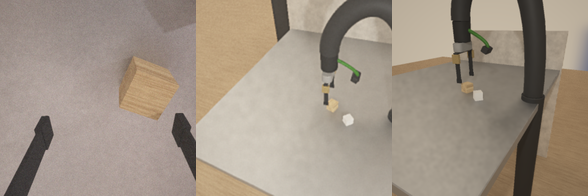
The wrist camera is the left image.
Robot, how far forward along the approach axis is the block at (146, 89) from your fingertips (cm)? 0.7 centimetres
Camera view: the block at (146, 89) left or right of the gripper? right
